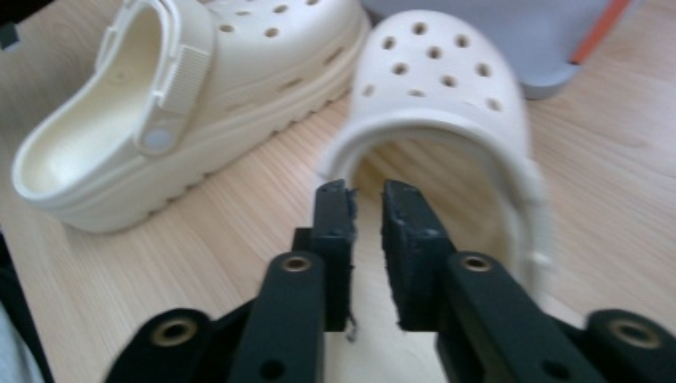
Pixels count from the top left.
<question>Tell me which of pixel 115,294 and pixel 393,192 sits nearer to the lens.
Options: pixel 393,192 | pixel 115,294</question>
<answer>pixel 393,192</answer>
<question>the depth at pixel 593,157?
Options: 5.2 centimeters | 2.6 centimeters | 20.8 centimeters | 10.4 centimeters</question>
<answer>20.8 centimeters</answer>
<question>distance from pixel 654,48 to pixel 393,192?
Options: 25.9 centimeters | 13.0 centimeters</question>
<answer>25.9 centimeters</answer>
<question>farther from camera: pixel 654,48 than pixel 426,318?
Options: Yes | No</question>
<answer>Yes</answer>
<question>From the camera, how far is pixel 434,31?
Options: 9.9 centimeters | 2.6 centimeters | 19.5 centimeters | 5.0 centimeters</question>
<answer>19.5 centimeters</answer>
